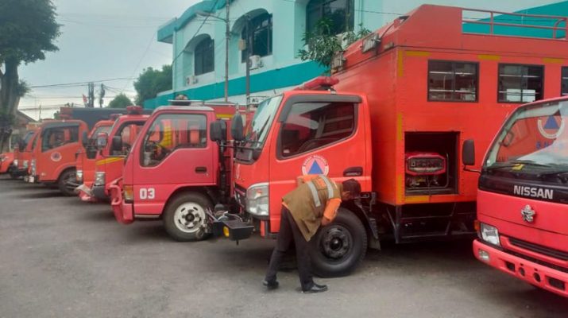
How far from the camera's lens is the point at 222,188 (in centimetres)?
736

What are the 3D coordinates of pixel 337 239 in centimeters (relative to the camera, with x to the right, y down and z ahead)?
(64, 97, 527)

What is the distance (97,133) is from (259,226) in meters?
7.28

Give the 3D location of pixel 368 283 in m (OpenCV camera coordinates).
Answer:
(0.99, 1.46, 5.12)

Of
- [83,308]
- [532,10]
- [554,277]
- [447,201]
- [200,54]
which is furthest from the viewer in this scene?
[200,54]

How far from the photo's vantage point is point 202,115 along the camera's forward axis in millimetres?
7371

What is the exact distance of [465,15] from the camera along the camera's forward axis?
11078 mm

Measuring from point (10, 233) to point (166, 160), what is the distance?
3.47 meters

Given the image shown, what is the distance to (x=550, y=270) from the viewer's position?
3.59 meters

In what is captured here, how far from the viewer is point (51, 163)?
12.8 meters

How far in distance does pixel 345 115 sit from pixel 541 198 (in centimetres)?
240

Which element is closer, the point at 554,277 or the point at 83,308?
the point at 554,277

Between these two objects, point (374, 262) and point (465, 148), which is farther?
point (374, 262)

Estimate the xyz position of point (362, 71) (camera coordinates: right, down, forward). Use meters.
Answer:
(1.09, -1.21, 6.05)

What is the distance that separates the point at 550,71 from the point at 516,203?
8.54 feet

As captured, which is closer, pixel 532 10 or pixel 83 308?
pixel 83 308

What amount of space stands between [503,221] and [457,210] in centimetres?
140

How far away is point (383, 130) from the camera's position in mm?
5480

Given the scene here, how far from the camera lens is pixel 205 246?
6.98 m

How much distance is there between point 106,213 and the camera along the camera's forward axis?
10312 mm

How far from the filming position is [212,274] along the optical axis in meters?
5.53

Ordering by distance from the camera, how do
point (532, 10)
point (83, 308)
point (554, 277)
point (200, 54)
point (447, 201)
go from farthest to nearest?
1. point (200, 54)
2. point (532, 10)
3. point (447, 201)
4. point (83, 308)
5. point (554, 277)

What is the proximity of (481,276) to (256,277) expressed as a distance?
2.77 m
